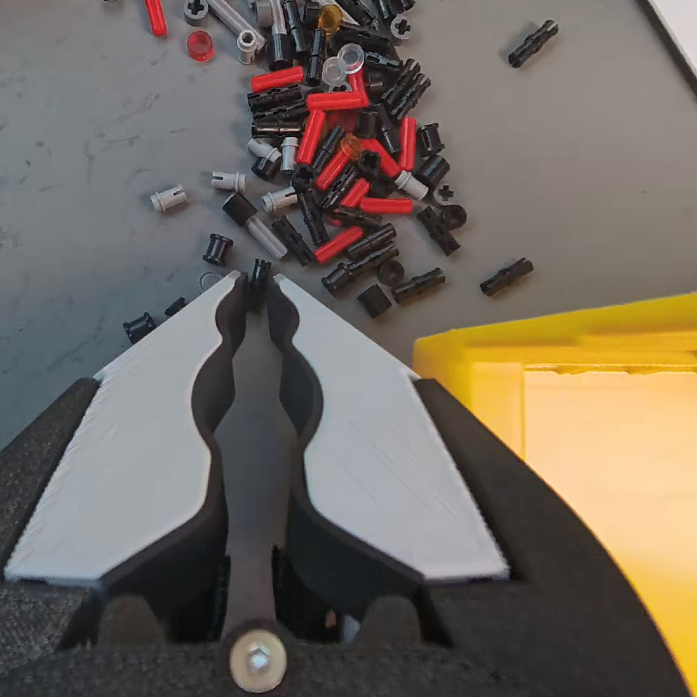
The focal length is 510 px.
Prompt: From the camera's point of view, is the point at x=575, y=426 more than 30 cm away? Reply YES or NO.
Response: NO

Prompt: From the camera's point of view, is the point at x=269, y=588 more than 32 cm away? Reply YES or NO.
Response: NO

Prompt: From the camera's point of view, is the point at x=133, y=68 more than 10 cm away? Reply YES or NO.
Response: YES

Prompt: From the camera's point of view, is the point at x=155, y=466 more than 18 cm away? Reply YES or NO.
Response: NO

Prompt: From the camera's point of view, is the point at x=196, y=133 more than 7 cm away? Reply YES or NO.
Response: YES

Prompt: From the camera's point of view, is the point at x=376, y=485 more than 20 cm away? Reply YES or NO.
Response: NO

